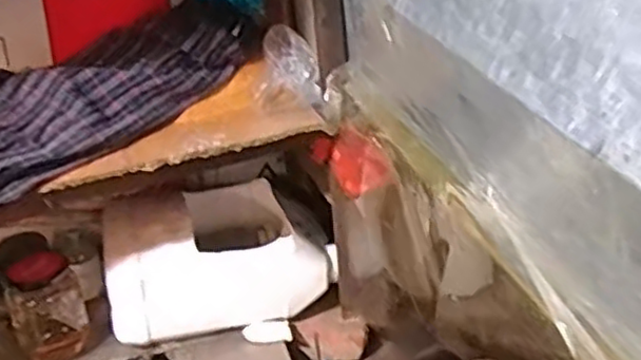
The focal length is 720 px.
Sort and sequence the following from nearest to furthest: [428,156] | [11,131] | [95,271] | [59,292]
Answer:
[428,156] → [11,131] → [59,292] → [95,271]

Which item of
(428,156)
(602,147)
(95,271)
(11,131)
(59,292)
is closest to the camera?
(602,147)

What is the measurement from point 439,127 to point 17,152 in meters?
0.396

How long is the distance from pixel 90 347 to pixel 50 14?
41.7 cm

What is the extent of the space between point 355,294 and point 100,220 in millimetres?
347

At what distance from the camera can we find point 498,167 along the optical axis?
0.467 meters

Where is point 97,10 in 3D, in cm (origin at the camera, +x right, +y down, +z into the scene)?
(-27.6, -21.0, 86.2)

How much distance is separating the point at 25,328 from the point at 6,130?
0.281 meters

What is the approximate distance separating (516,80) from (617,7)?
0.236 feet

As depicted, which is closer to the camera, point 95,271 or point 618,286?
point 618,286

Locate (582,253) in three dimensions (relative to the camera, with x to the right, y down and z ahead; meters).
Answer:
(0.138, 0.039, 0.400)

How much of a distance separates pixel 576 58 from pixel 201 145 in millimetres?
393

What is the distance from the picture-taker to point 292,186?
1027 millimetres

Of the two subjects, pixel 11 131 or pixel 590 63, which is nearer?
pixel 590 63

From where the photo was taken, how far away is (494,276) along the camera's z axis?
628 millimetres

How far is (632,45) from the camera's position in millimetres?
344

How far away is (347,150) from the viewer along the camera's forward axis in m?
0.739

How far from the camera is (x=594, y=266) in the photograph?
0.394 meters

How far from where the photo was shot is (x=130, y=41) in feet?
2.583

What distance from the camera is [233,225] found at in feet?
3.238

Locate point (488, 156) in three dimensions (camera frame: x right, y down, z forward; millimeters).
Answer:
(107, -15, 473)

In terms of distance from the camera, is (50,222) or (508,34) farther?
(50,222)

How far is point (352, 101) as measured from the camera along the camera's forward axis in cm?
69.2
